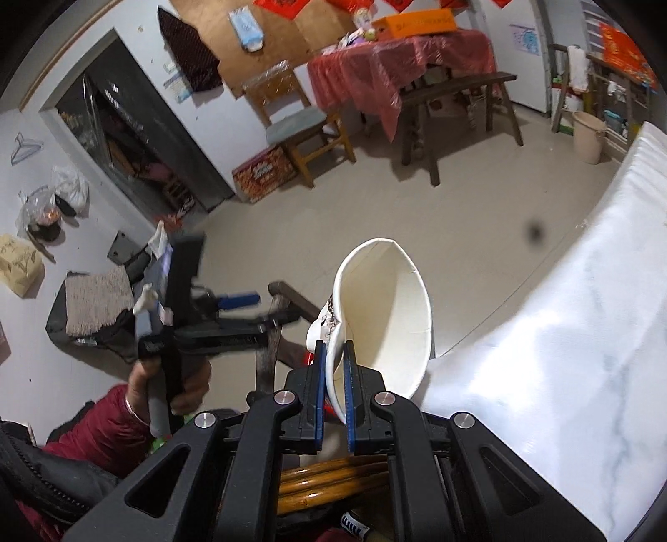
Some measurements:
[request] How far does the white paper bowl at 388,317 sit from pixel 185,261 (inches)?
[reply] Approximately 6.3 inches
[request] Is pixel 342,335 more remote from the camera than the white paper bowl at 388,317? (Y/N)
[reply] N
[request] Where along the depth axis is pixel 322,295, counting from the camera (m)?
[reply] Approximately 1.082 meters
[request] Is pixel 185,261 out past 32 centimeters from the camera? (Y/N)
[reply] N
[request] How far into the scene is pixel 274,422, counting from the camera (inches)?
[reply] Approximately 2.6 inches
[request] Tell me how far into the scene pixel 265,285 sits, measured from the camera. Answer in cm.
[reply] Approximately 125.1 centimeters
